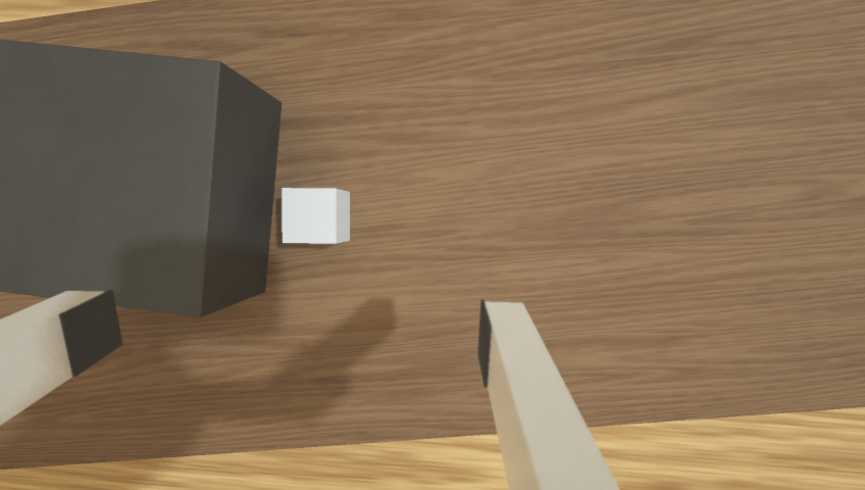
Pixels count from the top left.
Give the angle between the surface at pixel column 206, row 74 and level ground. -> approximately 0°
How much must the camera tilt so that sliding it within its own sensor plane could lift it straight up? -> approximately 85°
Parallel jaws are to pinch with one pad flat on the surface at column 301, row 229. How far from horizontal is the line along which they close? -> approximately 90°
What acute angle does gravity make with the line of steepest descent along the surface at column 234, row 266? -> approximately 0°
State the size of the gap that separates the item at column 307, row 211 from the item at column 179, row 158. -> approximately 1.5 cm
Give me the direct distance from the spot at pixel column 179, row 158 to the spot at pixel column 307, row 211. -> approximately 5.5 cm
